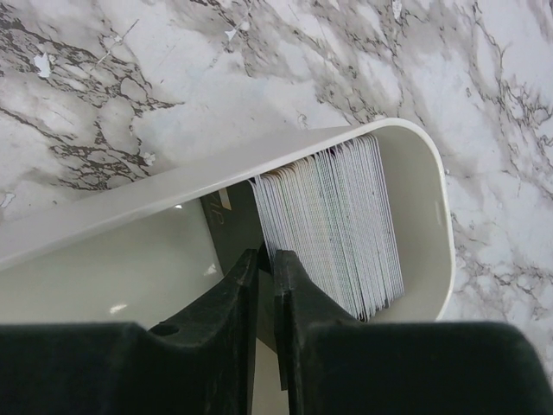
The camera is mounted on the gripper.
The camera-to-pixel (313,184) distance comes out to 153 mm.
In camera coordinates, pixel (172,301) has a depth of 191 mm.
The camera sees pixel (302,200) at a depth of 152 mm.
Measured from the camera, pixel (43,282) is 163 mm away.
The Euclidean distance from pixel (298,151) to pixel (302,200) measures 20 mm.
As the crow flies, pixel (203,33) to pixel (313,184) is 96 mm.
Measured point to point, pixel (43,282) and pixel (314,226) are 120 mm apart.
